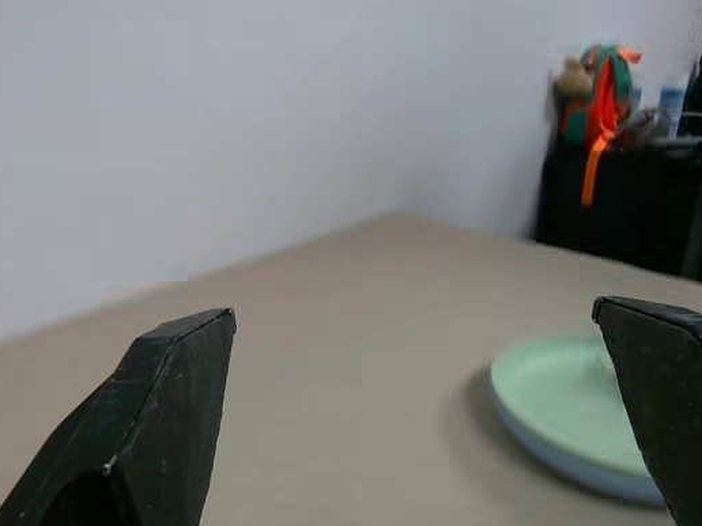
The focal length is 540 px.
Where along the depth axis is pixel (425, 445), counting from the camera, in cm? Digits only. -> 35.9
What's the distance from my viewpoint to pixel (397, 167), in cm? Digits only. -> 91.0
How far from the camera would you say pixel (471, 371) is, in cm? Digits only. -> 44.1
Need depth of pixel (376, 182) from the camera. I need it in cm. Digits only. -> 88.7
Along the viewing direction, how far away is pixel (558, 434), in cm? Digits only. -> 32.9
